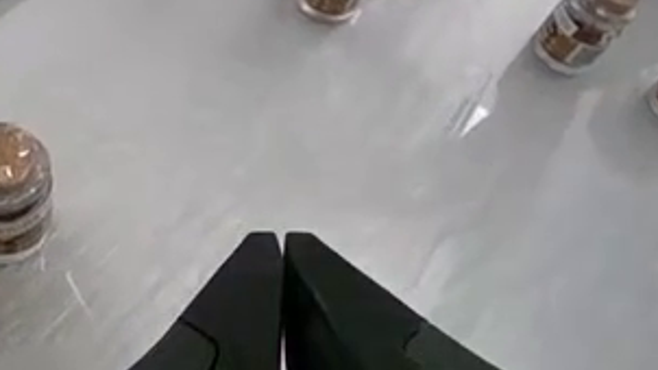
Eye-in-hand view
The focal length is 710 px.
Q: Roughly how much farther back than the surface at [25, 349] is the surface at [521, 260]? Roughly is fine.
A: It's 108 millimetres farther away.
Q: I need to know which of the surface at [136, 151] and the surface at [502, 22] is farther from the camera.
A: Farther: the surface at [502, 22]
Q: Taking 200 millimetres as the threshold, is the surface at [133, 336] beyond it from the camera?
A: yes
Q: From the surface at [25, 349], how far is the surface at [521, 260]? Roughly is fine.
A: Straight line: 253 millimetres.
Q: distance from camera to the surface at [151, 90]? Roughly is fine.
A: The depth is 373 millimetres.
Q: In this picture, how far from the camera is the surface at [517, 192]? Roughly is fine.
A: The surface at [517, 192] sits about 417 millimetres away.
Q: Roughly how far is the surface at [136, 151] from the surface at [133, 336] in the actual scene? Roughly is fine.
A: ~97 millimetres
